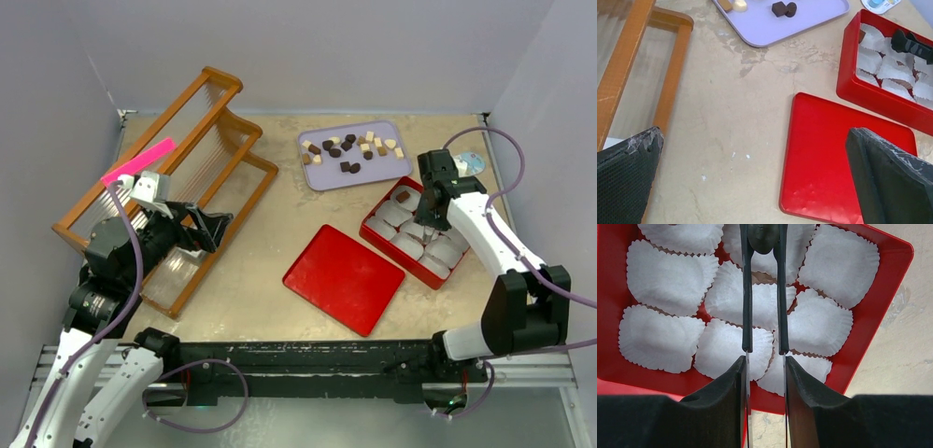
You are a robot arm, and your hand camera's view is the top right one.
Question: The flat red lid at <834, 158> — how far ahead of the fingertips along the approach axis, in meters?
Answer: 0.164

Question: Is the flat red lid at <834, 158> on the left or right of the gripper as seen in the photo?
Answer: right

